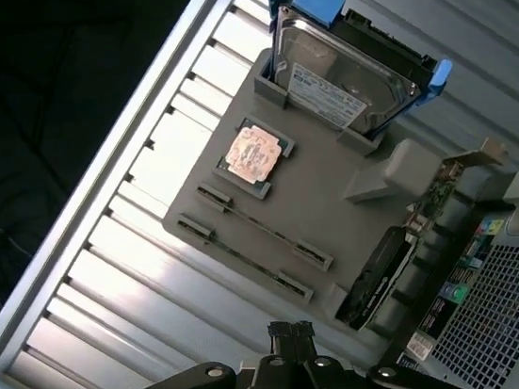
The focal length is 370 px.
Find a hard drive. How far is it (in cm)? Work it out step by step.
Pixel: (344, 71)
Opposite edges: (273, 24), (410, 106)
Apparent size = √((410 − 273)² + (106 − 24)²) = 160 px
Physical size ≈ 10.5 cm
Distance from the camera = focal length × physical size / apparent size = 370 × 10.5 / 160 = 24.3 cm
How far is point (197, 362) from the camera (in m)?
0.368
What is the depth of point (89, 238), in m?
0.368
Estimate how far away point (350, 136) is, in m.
0.332
